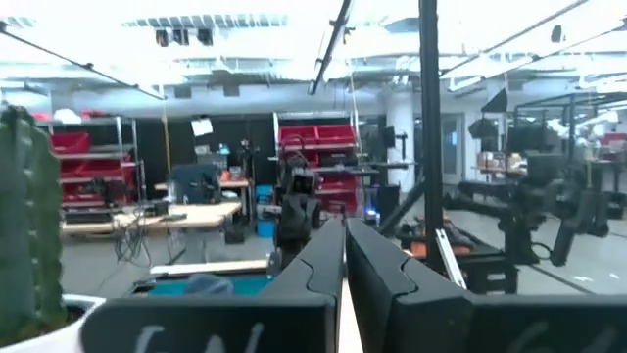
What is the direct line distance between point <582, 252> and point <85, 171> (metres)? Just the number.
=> 5.524
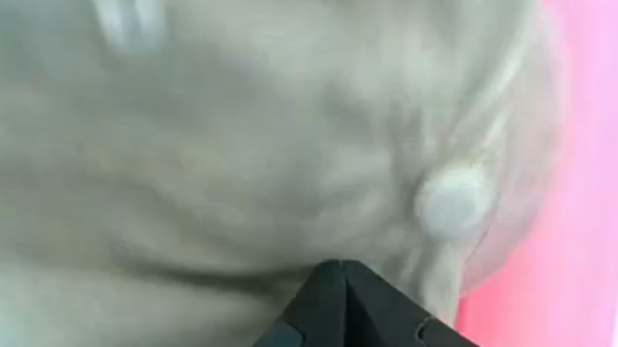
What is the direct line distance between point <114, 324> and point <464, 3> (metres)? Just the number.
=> 0.119
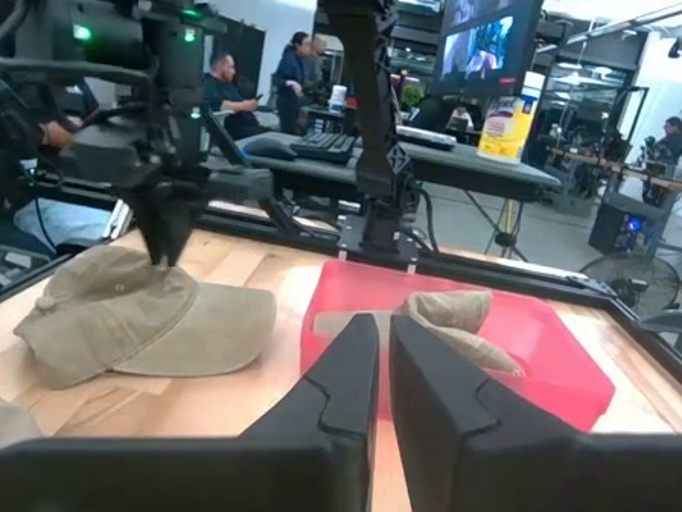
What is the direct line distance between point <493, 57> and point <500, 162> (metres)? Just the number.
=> 0.237
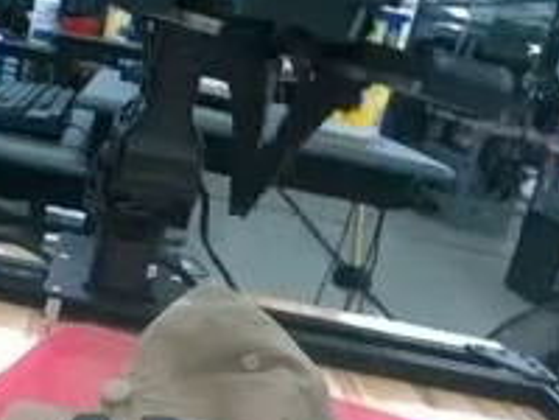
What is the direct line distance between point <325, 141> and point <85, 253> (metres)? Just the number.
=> 0.421
